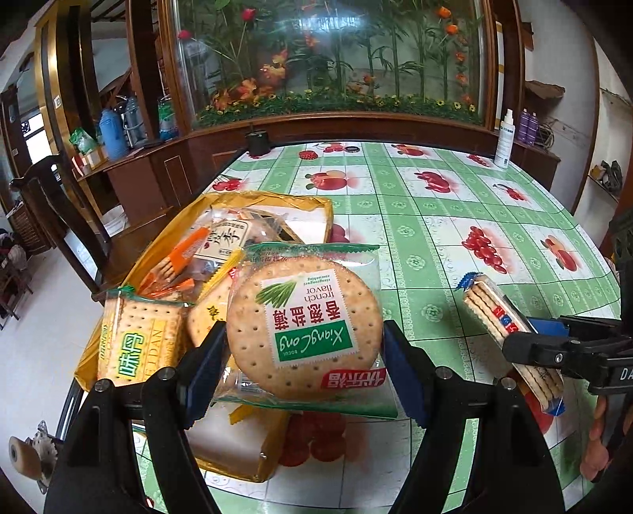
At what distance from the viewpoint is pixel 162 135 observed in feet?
3.79

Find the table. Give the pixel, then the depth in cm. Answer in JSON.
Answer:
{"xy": [435, 222], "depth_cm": 30.3}

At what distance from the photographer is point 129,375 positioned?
0.11m

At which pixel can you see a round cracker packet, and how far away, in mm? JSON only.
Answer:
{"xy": [305, 328], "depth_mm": 107}

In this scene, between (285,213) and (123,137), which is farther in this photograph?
(123,137)

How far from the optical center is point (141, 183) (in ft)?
3.89

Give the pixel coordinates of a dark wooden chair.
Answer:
(71, 229)

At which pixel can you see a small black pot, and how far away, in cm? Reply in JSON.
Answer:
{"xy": [257, 142], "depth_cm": 55.1}

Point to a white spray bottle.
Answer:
(505, 138)

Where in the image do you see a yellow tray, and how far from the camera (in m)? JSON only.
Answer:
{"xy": [317, 206], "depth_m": 0.297}

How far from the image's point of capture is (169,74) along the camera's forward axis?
35.31 inches

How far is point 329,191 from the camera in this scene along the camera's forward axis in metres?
0.39

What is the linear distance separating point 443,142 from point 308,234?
4.204 feet

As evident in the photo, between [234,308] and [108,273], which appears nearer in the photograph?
[234,308]

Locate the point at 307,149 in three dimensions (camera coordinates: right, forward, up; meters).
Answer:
(0.007, 0.569, 0.276)

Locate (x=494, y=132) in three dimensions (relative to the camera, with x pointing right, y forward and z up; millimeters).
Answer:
(1130, 965, 753)

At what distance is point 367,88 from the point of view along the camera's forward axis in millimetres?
1021

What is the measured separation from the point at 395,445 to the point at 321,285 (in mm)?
126

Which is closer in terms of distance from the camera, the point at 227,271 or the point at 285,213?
the point at 227,271

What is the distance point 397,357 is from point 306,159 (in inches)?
19.64

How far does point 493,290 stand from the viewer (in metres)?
0.12

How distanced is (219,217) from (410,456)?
13.94 inches

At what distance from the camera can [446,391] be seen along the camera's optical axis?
0.06 meters
